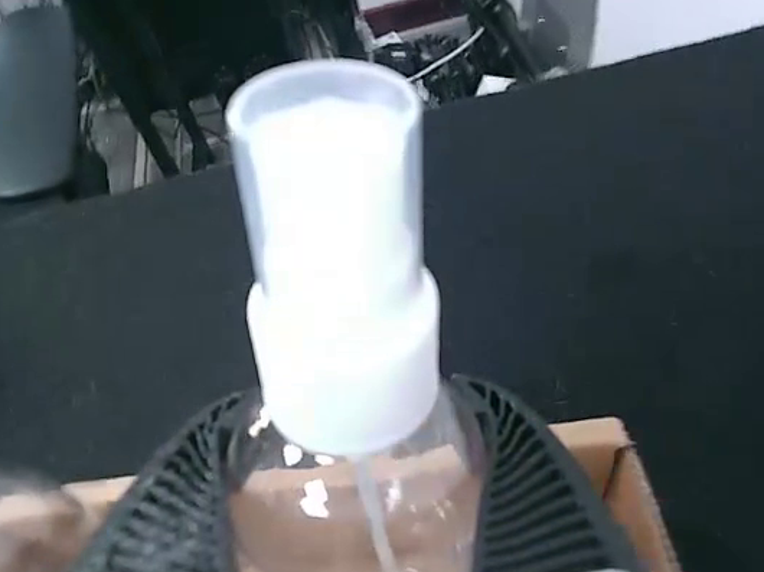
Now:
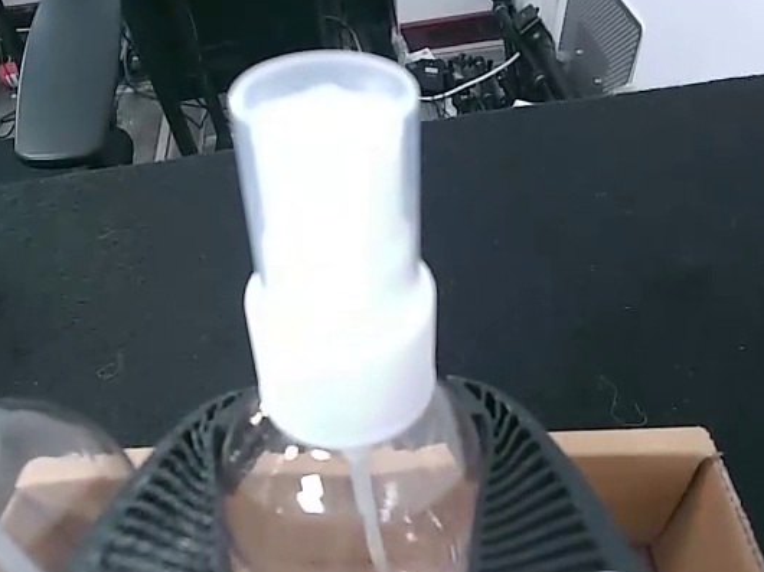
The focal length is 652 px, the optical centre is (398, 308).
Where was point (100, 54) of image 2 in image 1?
[59, 83]
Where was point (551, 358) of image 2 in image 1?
[503, 347]
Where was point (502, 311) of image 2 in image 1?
[455, 307]
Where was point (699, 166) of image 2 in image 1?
[635, 150]
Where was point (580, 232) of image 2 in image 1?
[525, 224]
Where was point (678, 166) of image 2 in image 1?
[614, 152]
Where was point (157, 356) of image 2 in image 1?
[131, 380]
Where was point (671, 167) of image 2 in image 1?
[608, 154]
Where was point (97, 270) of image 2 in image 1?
[68, 302]
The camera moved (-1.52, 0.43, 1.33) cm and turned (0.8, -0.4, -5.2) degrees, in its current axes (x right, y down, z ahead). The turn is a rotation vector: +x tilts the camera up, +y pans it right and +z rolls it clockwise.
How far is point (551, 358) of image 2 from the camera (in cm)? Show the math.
Match in image 1: (503, 347)
Lens distortion: small
With the camera's turn undone = (503, 347) rotated by (-0.8, 0.4, 5.2) degrees = (503, 366)
Shift in x = 503 − 551 = -48 px
Pixels from centre = 503 − 398 = 105 px
Depth = (focal length × move right − pixels from centre × move ahead) / shift = (652 × (-1.52) − 105 × 1.33) / (-48) = (-991.04 − 139.65) / (-48) = -1130.69 / (-48) = 23.6 cm
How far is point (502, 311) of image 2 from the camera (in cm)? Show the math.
Match in image 1: (455, 307)
Lens distortion: small
With the camera's turn undone = (455, 307) rotated by (-0.8, 0.4, 5.2) degrees = (459, 321)
Shift in x = 459 − 502 = -43 px
Pixels from centre = 459 − 398 = 61 px
Depth = (focal length × move right − pixels from centre × move ahead) / shift = (652 × (-1.52) − 61 × 1.33) / (-43) = (-991.04 − 81.13) / (-43) = -1072.17 / (-43) = 24.9 cm
